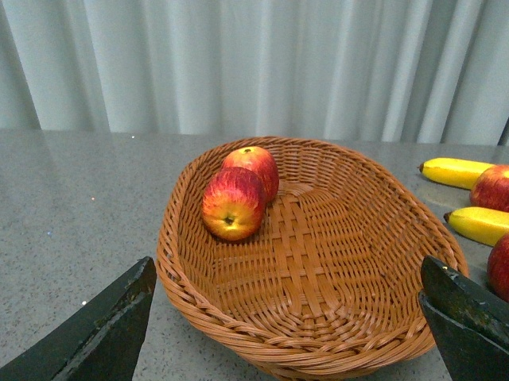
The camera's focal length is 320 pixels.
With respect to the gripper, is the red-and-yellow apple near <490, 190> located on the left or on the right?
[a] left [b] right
[b] right
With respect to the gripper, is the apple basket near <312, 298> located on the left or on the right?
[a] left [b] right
[b] right
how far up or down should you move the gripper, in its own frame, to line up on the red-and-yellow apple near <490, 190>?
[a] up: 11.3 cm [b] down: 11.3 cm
[b] down: 11.3 cm
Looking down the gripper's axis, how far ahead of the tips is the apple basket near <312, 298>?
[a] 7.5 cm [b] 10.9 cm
[b] 10.9 cm
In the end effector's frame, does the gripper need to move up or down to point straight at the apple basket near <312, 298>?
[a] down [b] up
[a] down
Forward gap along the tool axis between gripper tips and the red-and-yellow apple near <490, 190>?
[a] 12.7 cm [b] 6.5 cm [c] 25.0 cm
[c] 25.0 cm
